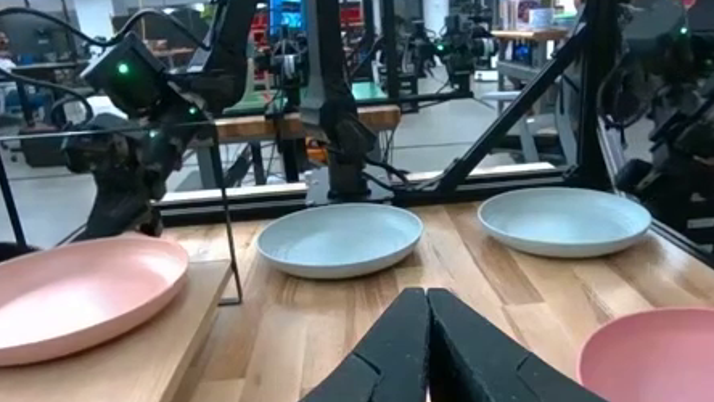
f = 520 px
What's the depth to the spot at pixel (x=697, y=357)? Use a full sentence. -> The spot at pixel (x=697, y=357) sits 368 mm from the camera.
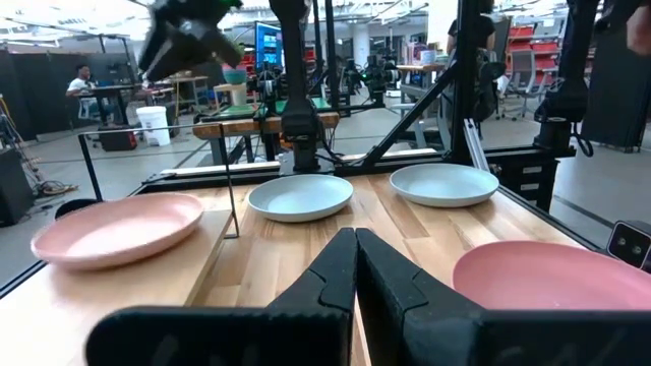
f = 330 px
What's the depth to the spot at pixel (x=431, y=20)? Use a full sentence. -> The spot at pixel (x=431, y=20) sits 4284 mm from the camera.
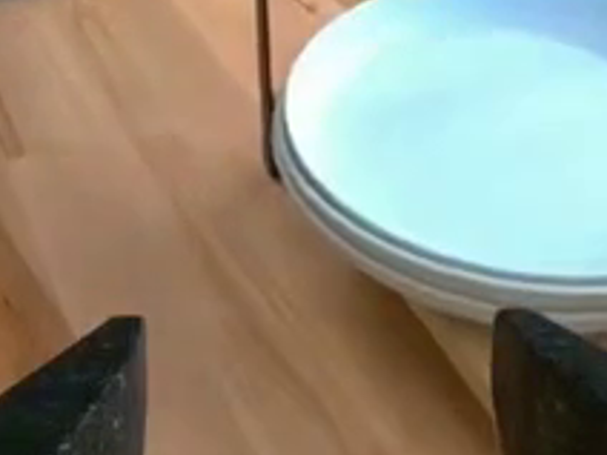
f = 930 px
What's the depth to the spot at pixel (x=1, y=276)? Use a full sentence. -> The spot at pixel (x=1, y=276) sits 403 mm from the camera.
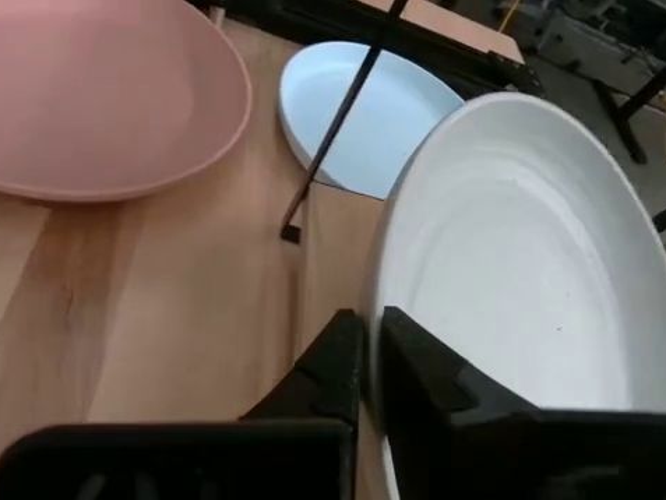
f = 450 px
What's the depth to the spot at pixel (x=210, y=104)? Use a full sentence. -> The spot at pixel (x=210, y=104) sits 290 mm from the camera.
